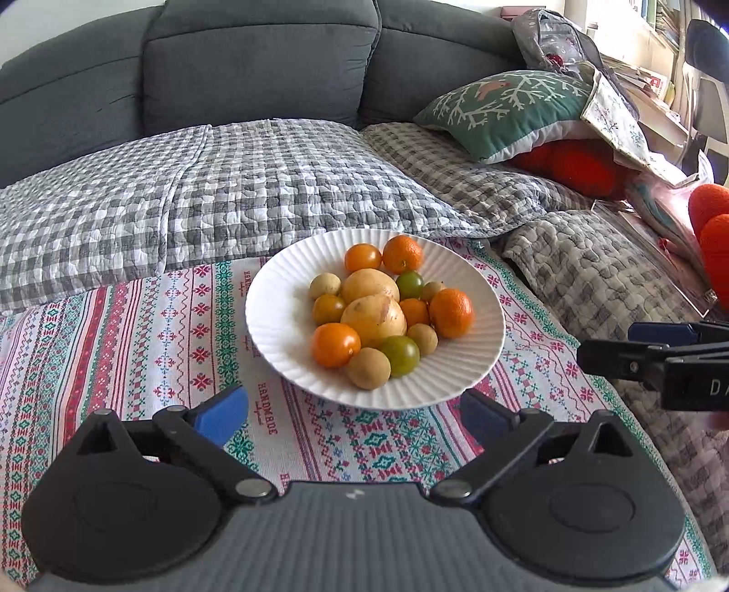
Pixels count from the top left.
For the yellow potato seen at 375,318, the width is 3.8 cm.
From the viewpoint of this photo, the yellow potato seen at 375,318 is 24.3 cm away.
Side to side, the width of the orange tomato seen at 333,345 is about 3.4 cm.
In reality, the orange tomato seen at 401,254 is 3.8 cm wide.
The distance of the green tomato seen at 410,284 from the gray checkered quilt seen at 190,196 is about 27.6 cm.
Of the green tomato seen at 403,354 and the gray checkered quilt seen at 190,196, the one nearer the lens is the green tomato.
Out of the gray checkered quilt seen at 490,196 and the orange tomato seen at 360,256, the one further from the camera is the gray checkered quilt.
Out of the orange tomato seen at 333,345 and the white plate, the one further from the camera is the white plate.
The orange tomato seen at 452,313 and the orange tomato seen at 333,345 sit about 9.4 cm from each other.
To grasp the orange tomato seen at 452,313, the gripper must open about 3.4 cm.
